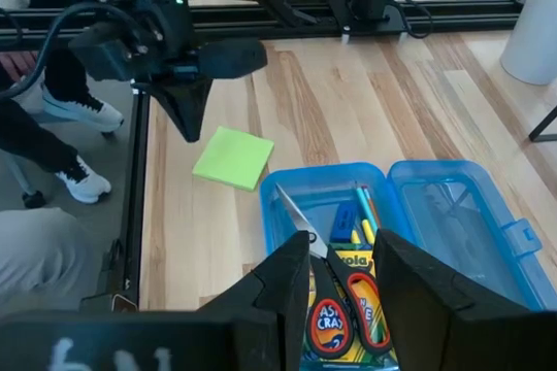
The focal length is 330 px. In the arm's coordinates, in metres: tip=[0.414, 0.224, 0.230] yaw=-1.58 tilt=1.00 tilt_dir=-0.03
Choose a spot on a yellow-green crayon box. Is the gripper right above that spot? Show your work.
Yellow-green crayon box: at (366, 296)
Going straight down, the gripper lands at: (313, 354)
Error right in the picture ≈ 0.048 m
Error up in the picture ≈ 0.047 m
Picture right, in the arm's axes = (cos(yaw), sin(yaw)) = (cos(-1.58), sin(-1.58)) = (-0.009, -1.000)
Picture up, in the arm's axes = (-sin(yaw), cos(yaw)) = (1.000, -0.009)
Move = error right × picture right + error up × picture up = 0.048 × (-0.009, -1.000) + 0.047 × (1.000, -0.009) = (0.047, -0.048) m
New position = tip + move = (0.414, 0.224) + (0.047, -0.048) = (0.461, 0.176) m
Distance to move = √(0.047² + (-0.048)²) = 0.067 m
Lined up (within 0.02 m)? 0.067 ≥ 0.02, so no
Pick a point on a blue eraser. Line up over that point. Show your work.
Blue eraser: at (343, 221)
Going straight down, the gripper lands at: (313, 354)
Error right in the picture ≈ 0.036 m
Error up in the picture ≈ 0.137 m
Picture right, in the arm's axes = (cos(yaw), sin(yaw)) = (cos(-1.58), sin(-1.58)) = (-0.009, -1.000)
Picture up, in the arm's axes = (-sin(yaw), cos(yaw)) = (1.000, -0.009)
Move = error right × picture right + error up × picture up = 0.036 × (-0.009, -1.000) + 0.137 × (1.000, -0.009) = (0.137, -0.037) m
New position = tip + move = (0.414, 0.224) + (0.137, -0.037) = (0.551, 0.187) m
Distance to move = √(0.137² + (-0.037)²) = 0.142 m
Lined up already (within 0.02 m)? 0.142 ≥ 0.02, so no
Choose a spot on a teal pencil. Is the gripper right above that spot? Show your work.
Teal pencil: at (366, 206)
Going straight down, the gripper lands at: (313, 354)
Error right in the picture ≈ 0.062 m
Error up in the picture ≈ 0.157 m
Picture right, in the arm's axes = (cos(yaw), sin(yaw)) = (cos(-1.58), sin(-1.58)) = (-0.009, -1.000)
Picture up, in the arm's axes = (-sin(yaw), cos(yaw)) = (1.000, -0.009)
Move = error right × picture right + error up × picture up = 0.062 × (-0.009, -1.000) + 0.157 × (1.000, -0.009) = (0.156, -0.063) m
New position = tip + move = (0.414, 0.224) + (0.156, -0.063) = (0.570, 0.161) m
Distance to move = √(0.156² + (-0.063)²) = 0.168 m
Lined up (within 0.02 m)? 0.168 ≥ 0.02, so no
